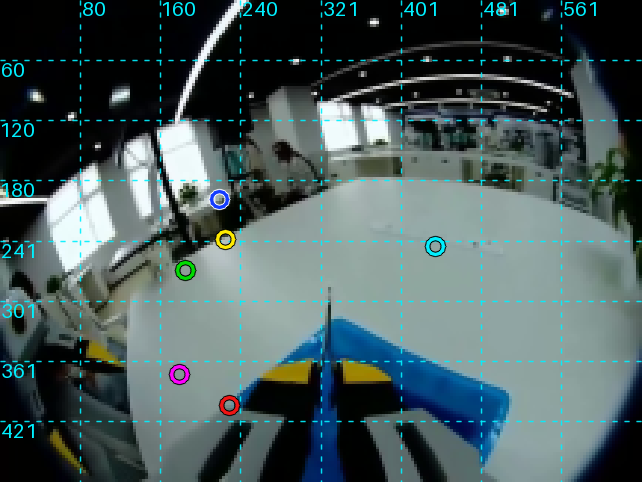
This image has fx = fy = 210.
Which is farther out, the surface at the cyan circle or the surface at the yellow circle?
The surface at the yellow circle

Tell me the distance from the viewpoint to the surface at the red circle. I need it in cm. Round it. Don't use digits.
Seventeen centimetres

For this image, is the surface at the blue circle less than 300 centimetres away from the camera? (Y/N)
Y

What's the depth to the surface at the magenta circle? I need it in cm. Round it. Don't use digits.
Twenty centimetres

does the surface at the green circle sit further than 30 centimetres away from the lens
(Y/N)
Y

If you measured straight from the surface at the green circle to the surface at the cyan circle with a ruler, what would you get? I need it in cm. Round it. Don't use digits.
Sixty-two centimetres

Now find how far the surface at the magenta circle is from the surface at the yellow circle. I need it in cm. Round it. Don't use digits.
Fifty-one centimetres

